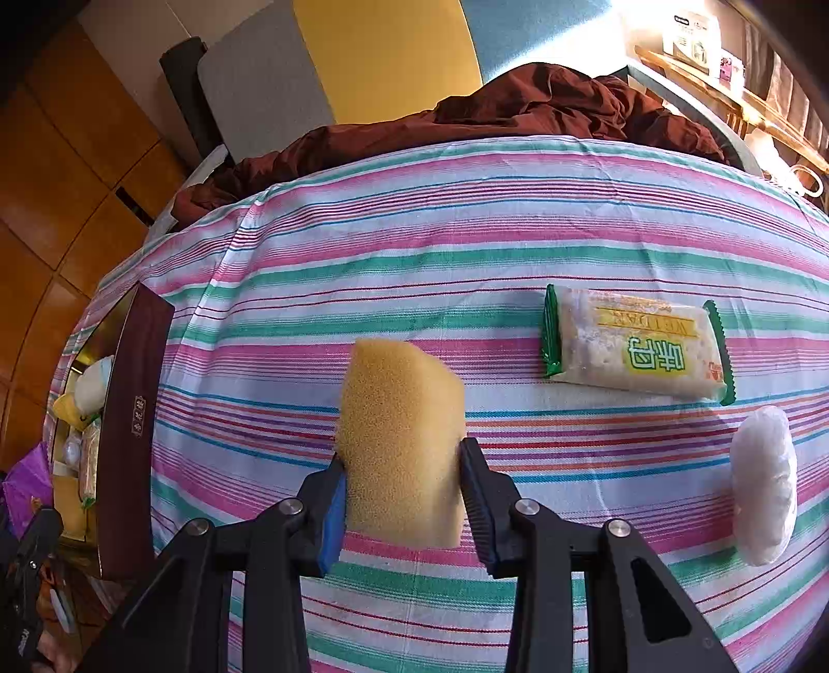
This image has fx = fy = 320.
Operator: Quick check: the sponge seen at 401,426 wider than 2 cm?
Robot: yes
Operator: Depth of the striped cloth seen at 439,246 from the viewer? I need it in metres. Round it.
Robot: Approximately 0.20 m.
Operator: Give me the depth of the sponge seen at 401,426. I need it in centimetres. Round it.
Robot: Depth: 9 cm.
